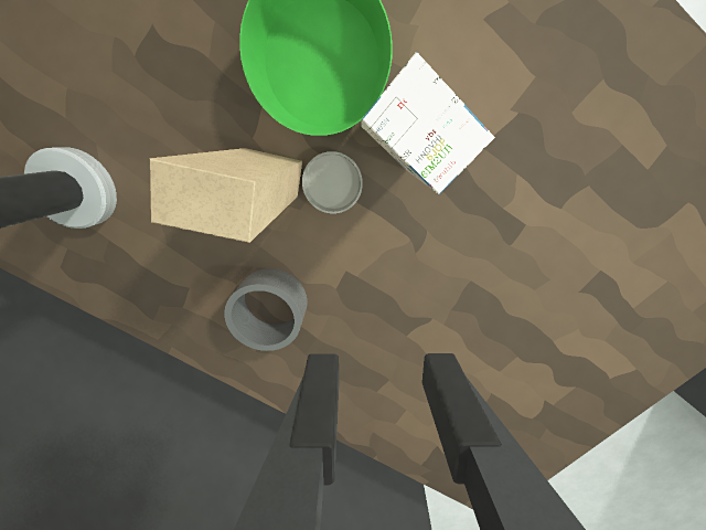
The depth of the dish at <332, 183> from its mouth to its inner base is 1.1 cm.
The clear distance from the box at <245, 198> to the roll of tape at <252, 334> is 9.7 cm.
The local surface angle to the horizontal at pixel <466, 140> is 0°.
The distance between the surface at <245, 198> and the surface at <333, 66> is 20.0 cm.
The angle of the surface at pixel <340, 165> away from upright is 90°.
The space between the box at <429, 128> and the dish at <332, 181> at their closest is 3.1 cm.
